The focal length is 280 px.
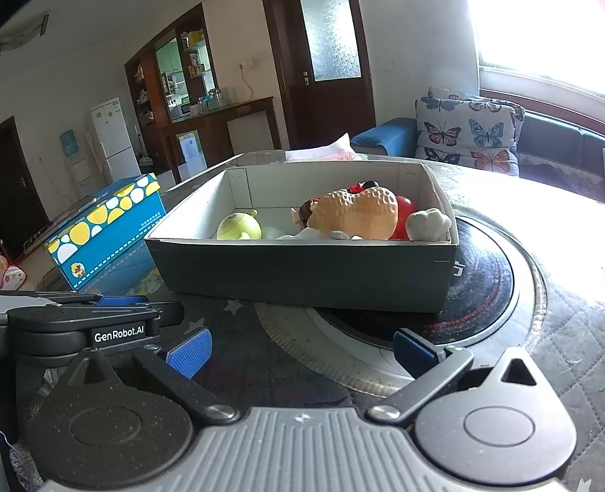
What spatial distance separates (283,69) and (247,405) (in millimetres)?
2581

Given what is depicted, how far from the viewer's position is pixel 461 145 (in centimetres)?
125.9

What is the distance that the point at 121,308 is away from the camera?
12.0 cm

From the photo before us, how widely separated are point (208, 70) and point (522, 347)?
3612 mm

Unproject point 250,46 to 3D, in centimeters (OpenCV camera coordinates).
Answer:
(-49.1, -200.8, 199.2)

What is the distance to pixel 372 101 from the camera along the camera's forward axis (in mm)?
1810

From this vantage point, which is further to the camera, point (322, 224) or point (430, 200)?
point (430, 200)

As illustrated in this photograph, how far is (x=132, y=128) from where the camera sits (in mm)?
3646

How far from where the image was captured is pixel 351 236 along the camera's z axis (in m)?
0.210

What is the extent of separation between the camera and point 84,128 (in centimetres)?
289.5

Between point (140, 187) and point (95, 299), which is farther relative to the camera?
point (140, 187)

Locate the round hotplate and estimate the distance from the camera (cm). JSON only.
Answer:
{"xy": [487, 287], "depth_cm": 23.2}

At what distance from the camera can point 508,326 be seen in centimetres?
19.2

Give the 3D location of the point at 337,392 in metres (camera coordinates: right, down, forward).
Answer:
(0.024, 0.090, 0.180)

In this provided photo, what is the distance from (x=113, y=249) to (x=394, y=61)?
6.717 ft

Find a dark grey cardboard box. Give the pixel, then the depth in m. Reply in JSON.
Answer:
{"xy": [302, 276], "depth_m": 0.222}

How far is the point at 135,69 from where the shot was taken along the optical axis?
120.43 inches

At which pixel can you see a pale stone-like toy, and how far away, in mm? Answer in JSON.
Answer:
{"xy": [427, 225], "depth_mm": 180}

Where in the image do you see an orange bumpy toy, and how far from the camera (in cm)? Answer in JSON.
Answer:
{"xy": [358, 220], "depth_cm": 20.8}

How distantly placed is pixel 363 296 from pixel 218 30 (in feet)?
10.165

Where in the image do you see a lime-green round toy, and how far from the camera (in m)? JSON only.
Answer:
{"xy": [238, 229], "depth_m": 0.283}

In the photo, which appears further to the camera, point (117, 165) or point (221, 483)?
point (117, 165)
